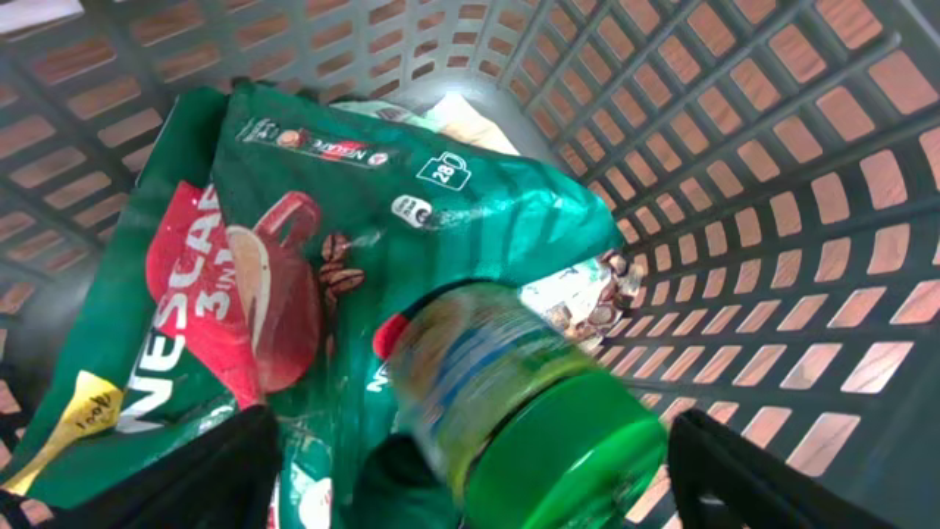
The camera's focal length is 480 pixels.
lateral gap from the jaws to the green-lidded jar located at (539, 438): right by 0.014m
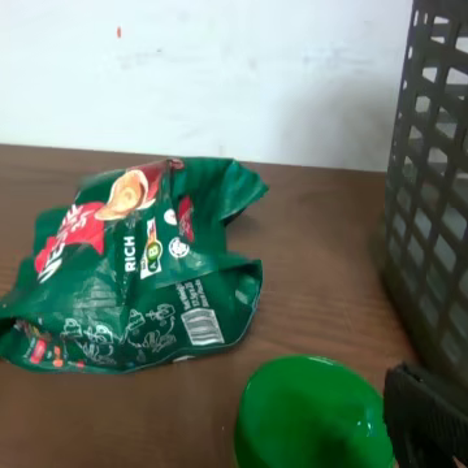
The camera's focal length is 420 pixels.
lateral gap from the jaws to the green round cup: right by 0.057m
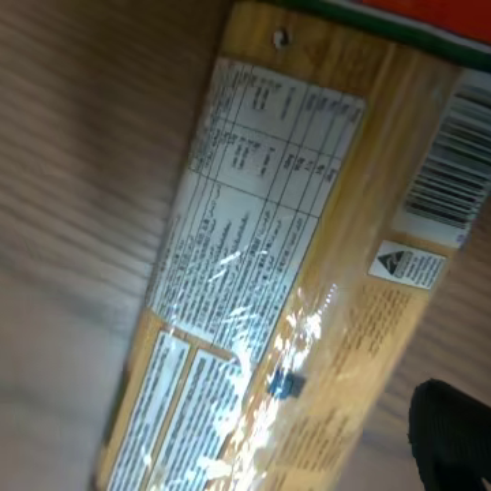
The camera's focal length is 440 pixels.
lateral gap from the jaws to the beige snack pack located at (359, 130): right by 0.045m
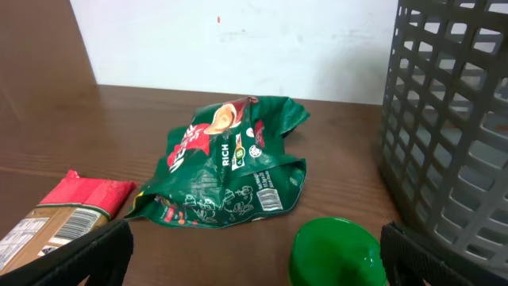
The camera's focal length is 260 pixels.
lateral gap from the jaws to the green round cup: right by 0.057m
